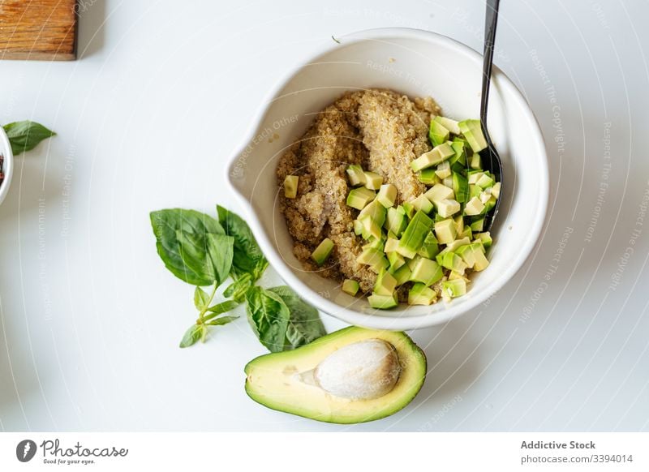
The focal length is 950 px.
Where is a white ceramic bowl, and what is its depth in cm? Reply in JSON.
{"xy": [412, 79], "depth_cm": 61.1}
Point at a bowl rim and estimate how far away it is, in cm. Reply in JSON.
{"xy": [384, 317], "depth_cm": 56.3}
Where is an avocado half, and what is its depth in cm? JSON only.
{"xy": [321, 404], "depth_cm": 61.3}
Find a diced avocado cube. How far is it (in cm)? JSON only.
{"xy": [414, 234], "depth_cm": 58.0}
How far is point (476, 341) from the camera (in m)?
0.649
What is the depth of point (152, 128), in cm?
66.7
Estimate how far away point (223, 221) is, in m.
0.647
